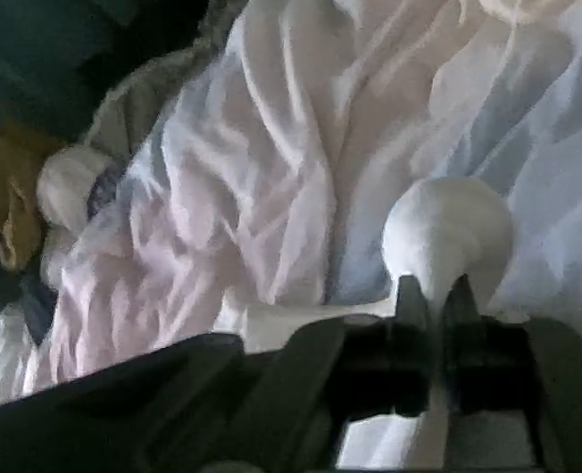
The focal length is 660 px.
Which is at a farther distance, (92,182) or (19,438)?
(92,182)

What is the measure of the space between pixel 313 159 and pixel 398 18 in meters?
0.109

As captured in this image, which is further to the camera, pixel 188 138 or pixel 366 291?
pixel 188 138

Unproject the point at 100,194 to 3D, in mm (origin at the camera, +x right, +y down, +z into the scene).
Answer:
(-322, -62, 1077)

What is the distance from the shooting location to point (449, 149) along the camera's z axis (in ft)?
0.990

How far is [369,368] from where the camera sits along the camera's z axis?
91mm

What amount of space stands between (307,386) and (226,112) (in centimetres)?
41.9

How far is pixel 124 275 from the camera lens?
51.8 centimetres

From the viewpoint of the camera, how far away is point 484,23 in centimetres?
32.4

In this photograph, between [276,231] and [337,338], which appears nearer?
[337,338]

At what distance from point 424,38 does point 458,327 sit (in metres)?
0.297

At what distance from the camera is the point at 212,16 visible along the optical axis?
1.439 meters

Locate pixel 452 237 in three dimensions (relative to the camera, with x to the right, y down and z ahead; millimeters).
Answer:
(31, 0, 127)

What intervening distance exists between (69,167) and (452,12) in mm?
887

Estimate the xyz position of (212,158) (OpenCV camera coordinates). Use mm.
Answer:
(-57, -54, 469)

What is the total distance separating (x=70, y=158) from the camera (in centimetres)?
111.4

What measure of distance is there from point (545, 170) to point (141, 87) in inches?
39.57

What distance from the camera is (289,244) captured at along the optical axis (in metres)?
0.366

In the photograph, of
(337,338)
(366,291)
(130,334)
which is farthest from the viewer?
(130,334)

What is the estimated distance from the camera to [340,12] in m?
0.458

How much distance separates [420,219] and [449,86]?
216 millimetres

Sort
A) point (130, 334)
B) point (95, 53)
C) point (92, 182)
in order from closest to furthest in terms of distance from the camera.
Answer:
point (130, 334) < point (92, 182) < point (95, 53)

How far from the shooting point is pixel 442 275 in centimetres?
12.0
